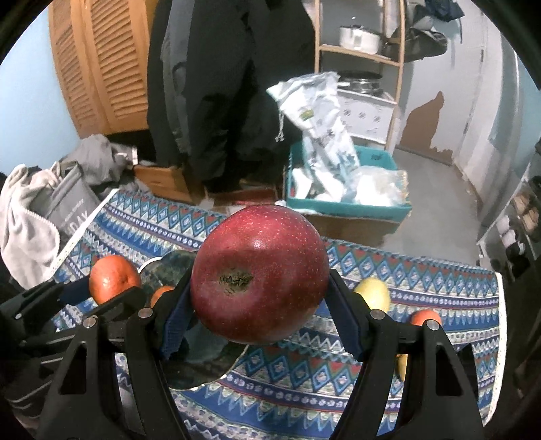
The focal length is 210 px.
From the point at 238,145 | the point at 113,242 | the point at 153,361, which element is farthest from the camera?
the point at 238,145

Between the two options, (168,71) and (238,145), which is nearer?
(168,71)

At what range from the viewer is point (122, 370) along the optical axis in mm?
224

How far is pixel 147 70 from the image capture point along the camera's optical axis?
0.454m

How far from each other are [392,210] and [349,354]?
0.372 m

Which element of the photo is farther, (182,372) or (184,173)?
(184,173)

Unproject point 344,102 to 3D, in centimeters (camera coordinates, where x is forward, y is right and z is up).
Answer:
(56.1, 26.6, 37.7)

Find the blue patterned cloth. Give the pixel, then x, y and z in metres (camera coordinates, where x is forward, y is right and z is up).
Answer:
[304, 382], at (0.227, 0.062, -0.235)

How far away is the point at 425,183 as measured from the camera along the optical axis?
1057 millimetres

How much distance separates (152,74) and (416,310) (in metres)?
0.886

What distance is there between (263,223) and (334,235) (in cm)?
52.7

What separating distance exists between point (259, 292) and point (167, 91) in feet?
2.018

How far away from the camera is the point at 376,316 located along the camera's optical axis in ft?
0.213

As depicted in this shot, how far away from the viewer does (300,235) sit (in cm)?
8.5

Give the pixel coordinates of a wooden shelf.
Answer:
(362,51)

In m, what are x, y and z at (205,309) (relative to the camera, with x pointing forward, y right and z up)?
(0.081, -0.024, -0.038)

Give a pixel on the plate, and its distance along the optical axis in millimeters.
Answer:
[203, 372], 249 millimeters

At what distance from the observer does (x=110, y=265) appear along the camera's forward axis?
120 mm

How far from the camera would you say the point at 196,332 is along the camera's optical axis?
298 millimetres

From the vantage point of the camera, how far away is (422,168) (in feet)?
3.830

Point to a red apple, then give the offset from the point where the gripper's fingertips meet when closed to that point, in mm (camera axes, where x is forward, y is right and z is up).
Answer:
(260,274), offset (-54, -1, 16)

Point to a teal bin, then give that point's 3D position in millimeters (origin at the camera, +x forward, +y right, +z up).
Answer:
(348, 207), at (482, 214, 29)
